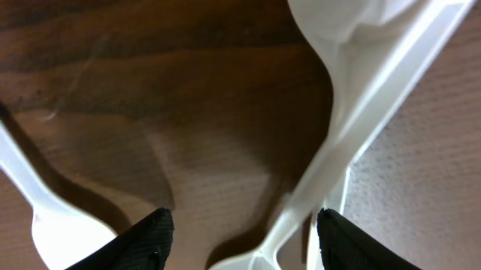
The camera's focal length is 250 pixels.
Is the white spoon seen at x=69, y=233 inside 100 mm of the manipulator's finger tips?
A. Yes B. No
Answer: A. Yes
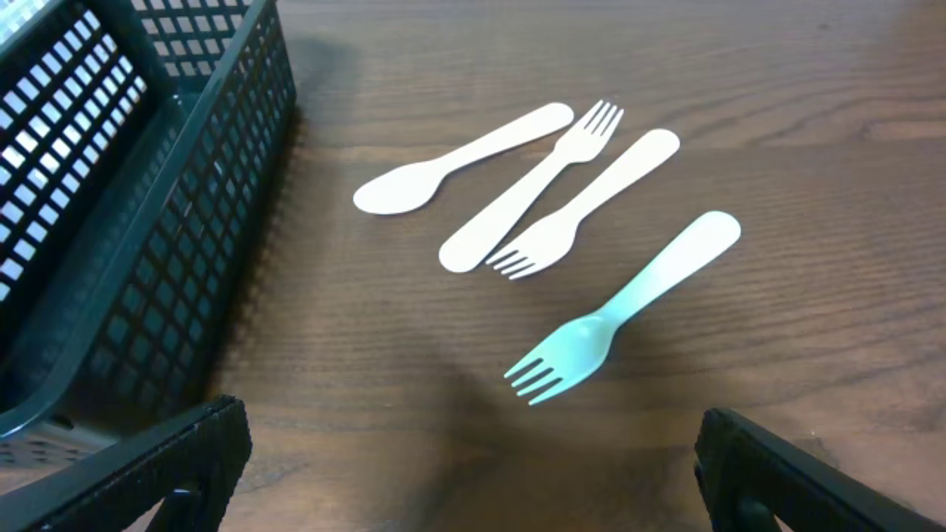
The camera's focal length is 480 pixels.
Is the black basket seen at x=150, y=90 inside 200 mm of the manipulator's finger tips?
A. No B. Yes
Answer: A. No
